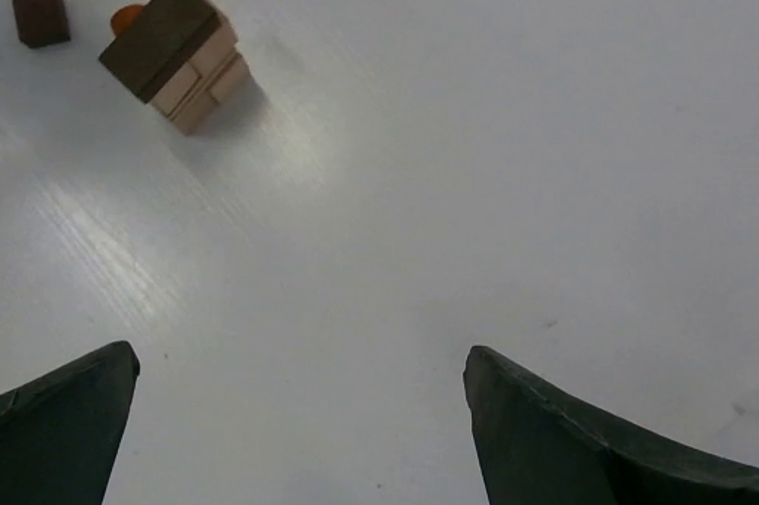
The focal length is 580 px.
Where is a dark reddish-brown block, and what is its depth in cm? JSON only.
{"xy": [39, 12], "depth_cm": 37.7}
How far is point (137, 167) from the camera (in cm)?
38.5
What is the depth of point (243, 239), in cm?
38.1
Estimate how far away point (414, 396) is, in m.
0.376
